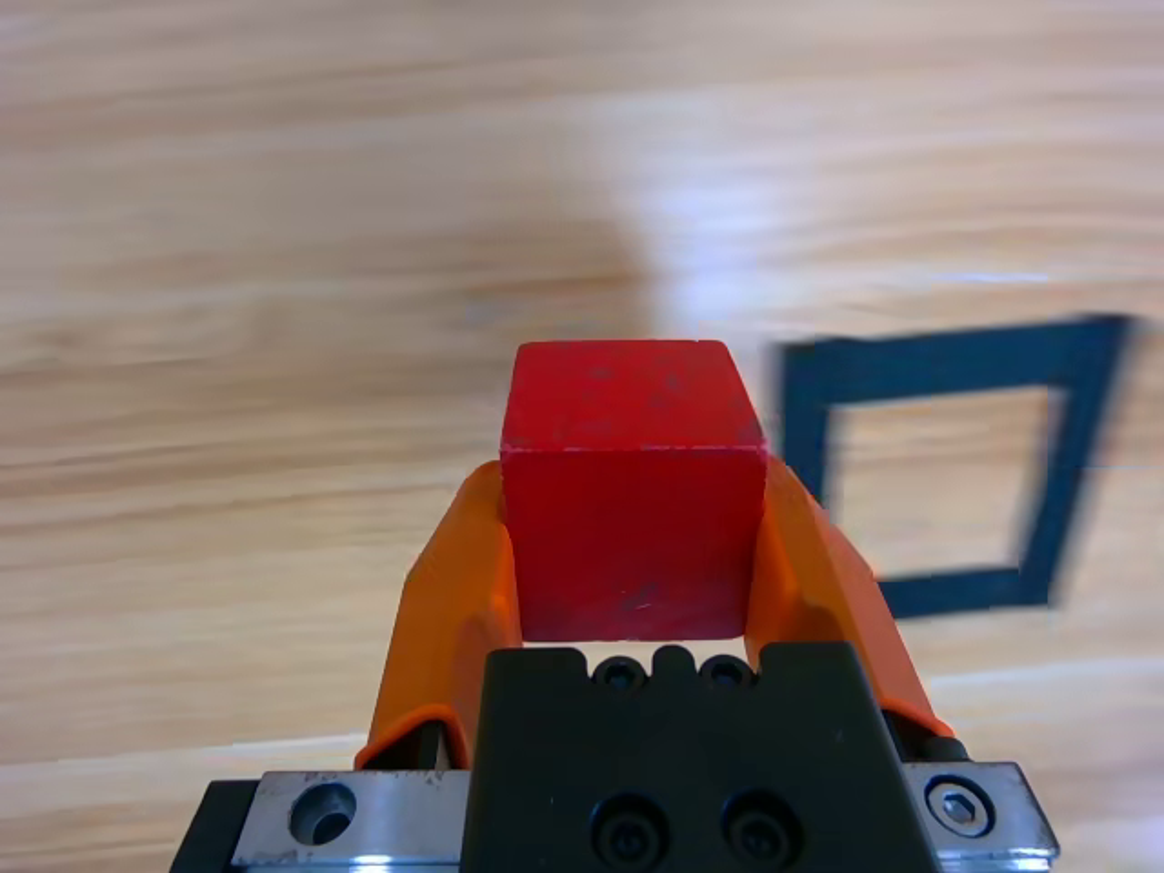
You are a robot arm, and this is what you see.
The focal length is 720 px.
In this image, the depth of the red cube is roughly 0.110m.
The red cube measures 0.040m across.
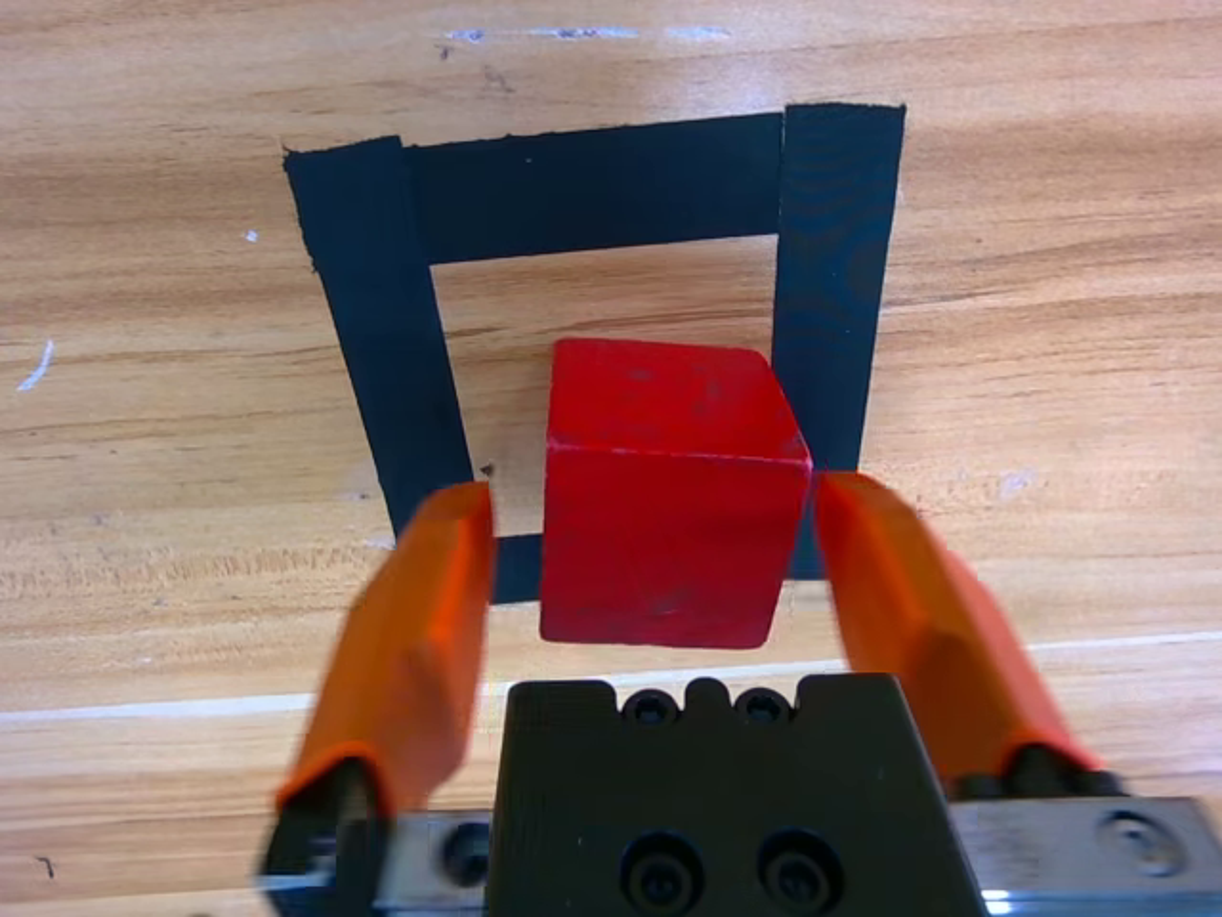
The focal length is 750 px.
In this image, the depth of the red cube is roughly 0.109m.
